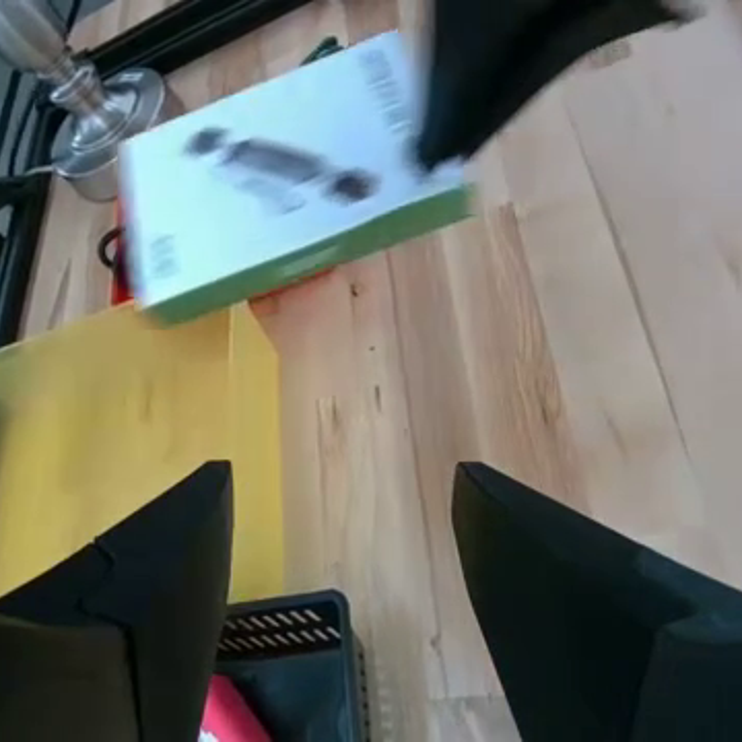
How far is the yellow bin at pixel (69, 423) from where the picture was taken in m? Tell me briefly. -> The yellow bin lies at roughly 0.481m from the camera.
Identify whether the yellow bin is left or right of the gripper in the image. Use a full sentence. -> To line up with the yellow bin, the gripper must shift left.
